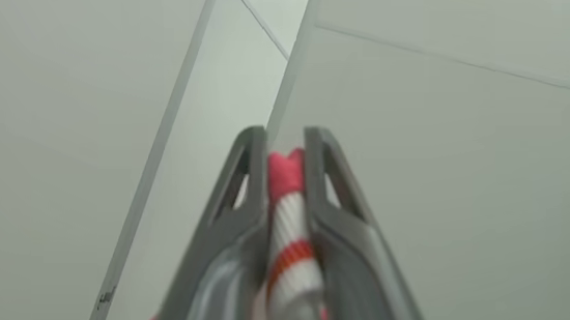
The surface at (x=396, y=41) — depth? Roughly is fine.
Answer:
~72 centimetres.
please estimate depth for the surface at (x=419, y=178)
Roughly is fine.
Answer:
~69 centimetres.
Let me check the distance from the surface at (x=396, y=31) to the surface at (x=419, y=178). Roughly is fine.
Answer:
~21 centimetres.
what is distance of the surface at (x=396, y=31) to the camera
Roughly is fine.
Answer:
~72 centimetres.
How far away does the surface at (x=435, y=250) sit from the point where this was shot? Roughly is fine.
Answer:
~67 centimetres.
